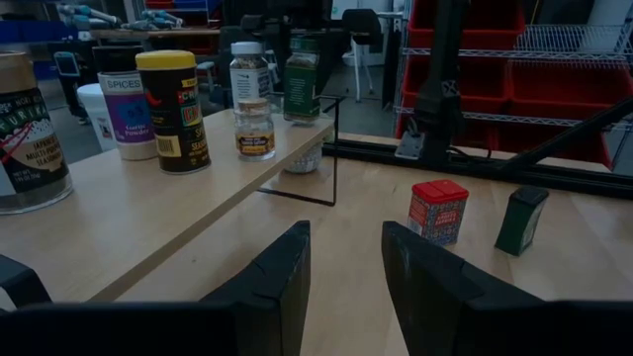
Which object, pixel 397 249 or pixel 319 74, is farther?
pixel 319 74

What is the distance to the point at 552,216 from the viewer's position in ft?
1.688

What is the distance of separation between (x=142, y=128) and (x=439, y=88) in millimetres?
502

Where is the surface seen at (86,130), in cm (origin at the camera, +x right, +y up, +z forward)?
(-246.9, 54.0, 337.0)

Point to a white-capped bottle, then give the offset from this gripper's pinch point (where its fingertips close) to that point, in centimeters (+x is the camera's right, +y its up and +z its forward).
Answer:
[250, 68], offset (-10.2, 17.1, 32.4)

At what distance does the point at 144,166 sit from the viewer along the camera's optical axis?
32.2 cm

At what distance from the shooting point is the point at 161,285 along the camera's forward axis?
0.377m

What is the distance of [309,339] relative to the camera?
12.29 inches

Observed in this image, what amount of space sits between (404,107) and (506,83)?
57.0cm

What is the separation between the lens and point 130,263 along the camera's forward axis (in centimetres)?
19.2

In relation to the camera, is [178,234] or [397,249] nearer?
[397,249]

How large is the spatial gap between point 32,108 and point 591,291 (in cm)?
57.4

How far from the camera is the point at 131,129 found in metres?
0.320

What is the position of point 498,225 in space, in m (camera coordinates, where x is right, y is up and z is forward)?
(0.278, -0.070, 0.490)

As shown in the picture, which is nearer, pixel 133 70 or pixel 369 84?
pixel 133 70

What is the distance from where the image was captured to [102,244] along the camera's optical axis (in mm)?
207

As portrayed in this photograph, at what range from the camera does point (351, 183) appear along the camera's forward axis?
2.030 ft

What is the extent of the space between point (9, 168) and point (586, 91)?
2.242m
